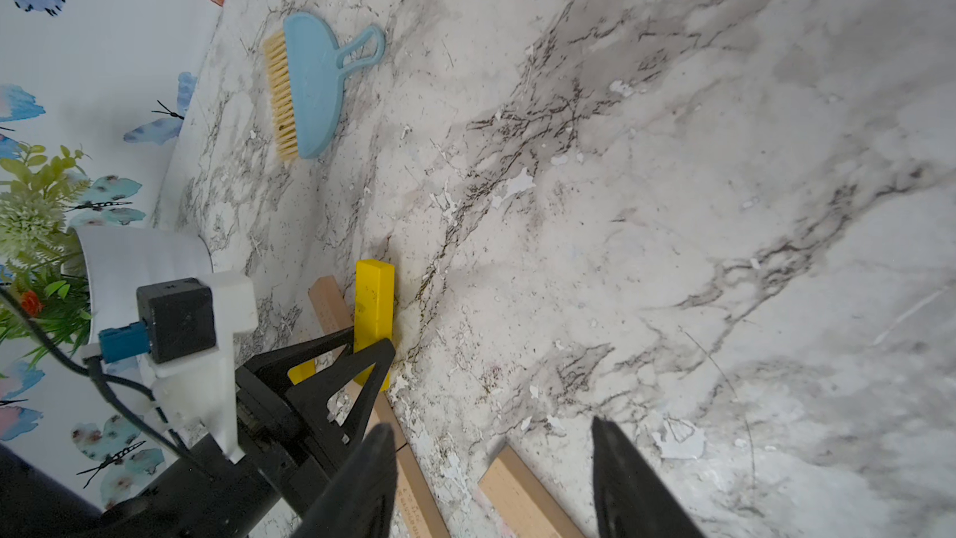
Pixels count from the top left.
* **the blue plug lateral side:** left
